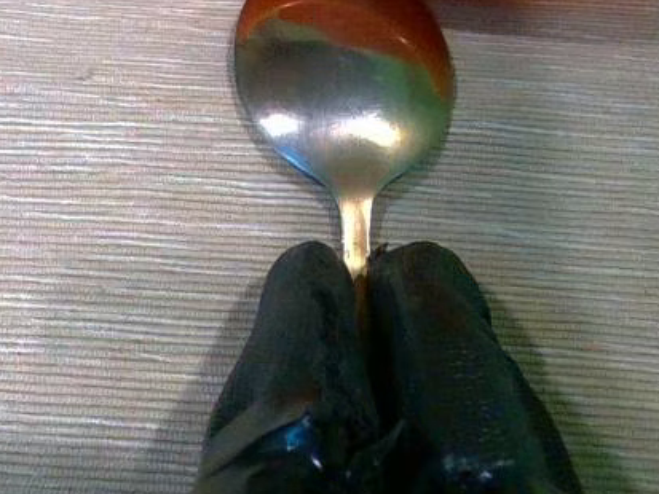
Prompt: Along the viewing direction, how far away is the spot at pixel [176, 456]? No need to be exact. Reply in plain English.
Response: I'd estimate 9 centimetres.

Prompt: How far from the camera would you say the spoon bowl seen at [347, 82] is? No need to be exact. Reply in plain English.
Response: Approximately 12 centimetres.

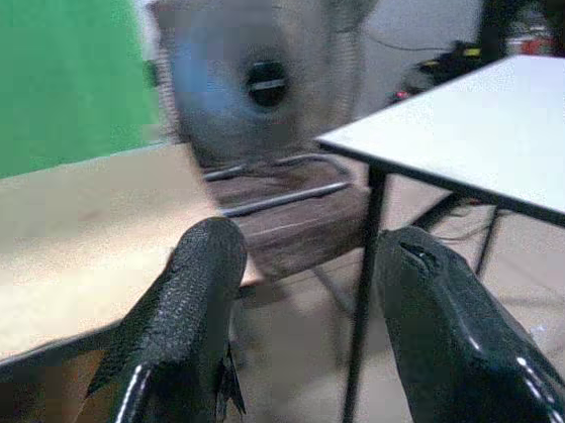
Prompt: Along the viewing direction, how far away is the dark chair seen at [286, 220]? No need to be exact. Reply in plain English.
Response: I'd estimate 84 centimetres.

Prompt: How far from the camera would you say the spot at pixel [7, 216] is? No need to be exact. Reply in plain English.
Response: Approximately 44 centimetres.

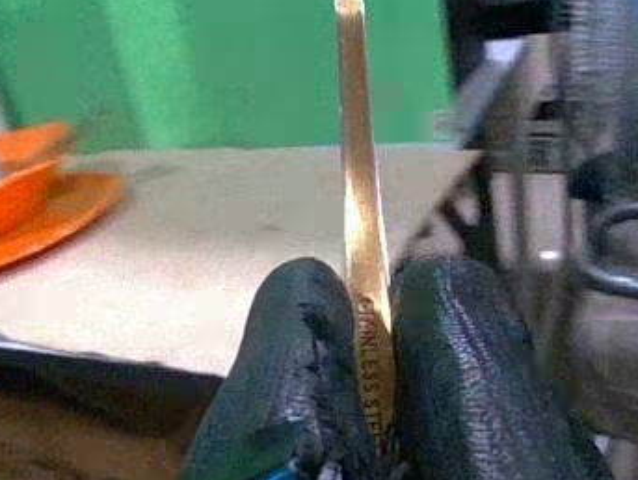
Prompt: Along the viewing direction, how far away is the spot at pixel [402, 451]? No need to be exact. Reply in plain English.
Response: I'd estimate 8 centimetres.

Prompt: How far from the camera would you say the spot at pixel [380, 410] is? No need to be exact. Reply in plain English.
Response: Approximately 9 centimetres.

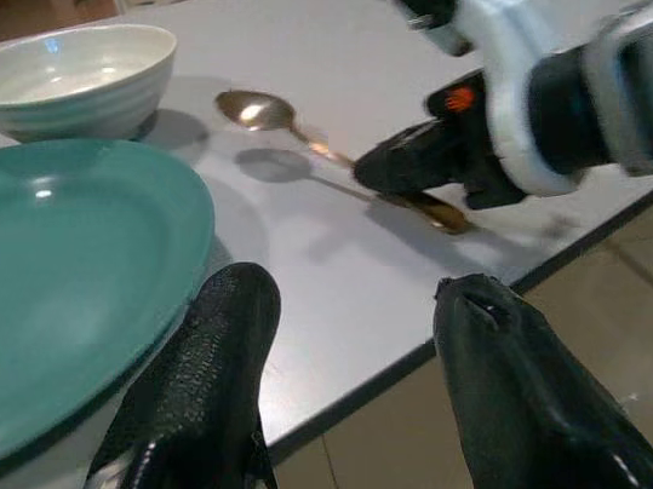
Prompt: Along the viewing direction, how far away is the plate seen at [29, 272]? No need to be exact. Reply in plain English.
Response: I'd estimate 25 centimetres.

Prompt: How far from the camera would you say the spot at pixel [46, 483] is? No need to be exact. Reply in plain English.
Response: Approximately 17 centimetres.

